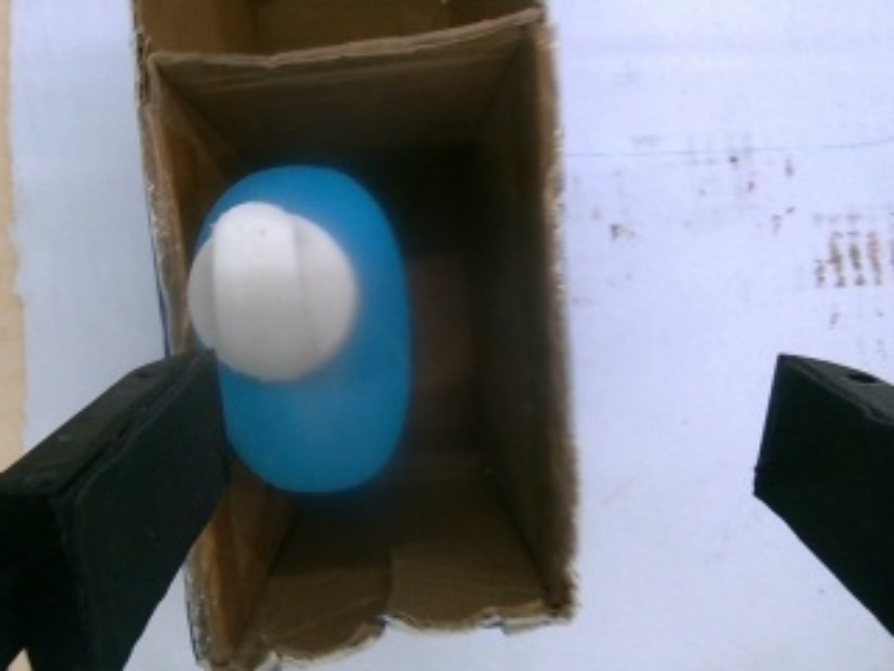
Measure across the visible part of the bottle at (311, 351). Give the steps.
Real size ≈ 8.2 cm
Opposite edges: (267, 172), (346, 487)
Size in the image = √((346 - 267)² + (487 - 172)²) = 325 px
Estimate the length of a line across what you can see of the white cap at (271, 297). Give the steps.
Real size ≈ 3.2 cm
Opposite edges: (235, 370), (309, 222)
Size in the image = √((309 - 235)² + (370 - 222)²) = 165 px
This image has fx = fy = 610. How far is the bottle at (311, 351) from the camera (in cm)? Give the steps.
Distance from the camera = focal length × real size / size in the image = 610 × 8.2 / 325 = 15.4 cm
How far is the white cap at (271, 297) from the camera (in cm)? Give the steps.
Distance from the camera = focal length × real size / size in the image = 610 × 3.2 / 165 = 11.8 cm
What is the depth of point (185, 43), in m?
0.171
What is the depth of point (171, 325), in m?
0.151
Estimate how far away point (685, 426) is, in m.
0.326
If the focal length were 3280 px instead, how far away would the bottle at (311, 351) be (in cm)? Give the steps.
Distance from the camera = focal length × real size / size in the image = 3280 × 8.2 / 325 = 82.8 cm
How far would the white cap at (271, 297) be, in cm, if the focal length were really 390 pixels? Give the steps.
Distance from the camera = focal length × real size / size in the image = 390 × 3.2 / 165 = 7.6 cm
